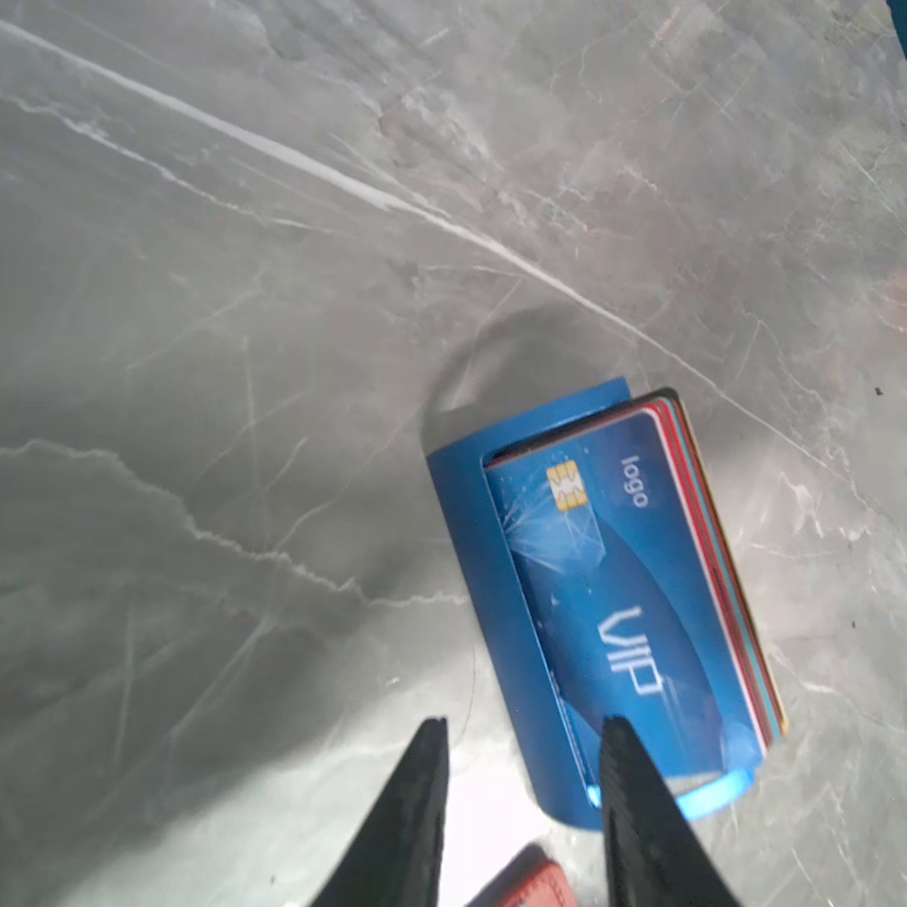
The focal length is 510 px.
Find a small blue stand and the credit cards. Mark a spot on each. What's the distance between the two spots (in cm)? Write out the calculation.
Small blue stand: pixel (467, 540), depth ≈ 14.7 cm
Credit cards: pixel (624, 572), depth ≈ 13.1 cm
Offset in the image plane ≈ 4.3 cm
Depth offset = 14.7 - 13.1 = 1.6 cm
Total distance = sqrt(offset in the image plane^2 + depth offset^2) = sqrt(4.3^2 + 1.6^2) = 4.6 cm
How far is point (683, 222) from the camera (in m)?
0.23
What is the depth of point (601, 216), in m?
0.20
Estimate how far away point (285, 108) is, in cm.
14.9
